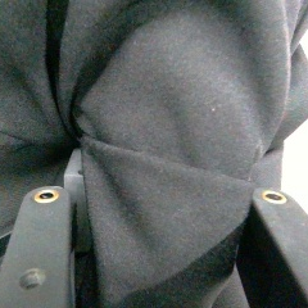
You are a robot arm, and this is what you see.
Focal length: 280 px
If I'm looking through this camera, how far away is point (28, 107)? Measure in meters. Roughly 0.088 m.
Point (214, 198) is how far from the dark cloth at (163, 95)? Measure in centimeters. Roughly 3.0 cm.
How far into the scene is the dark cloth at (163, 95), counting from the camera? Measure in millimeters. Roughly 73 mm.
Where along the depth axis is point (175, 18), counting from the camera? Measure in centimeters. Roughly 7.1 cm.
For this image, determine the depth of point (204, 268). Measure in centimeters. Roughly 7.3 cm.
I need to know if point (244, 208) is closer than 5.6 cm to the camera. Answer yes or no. No.
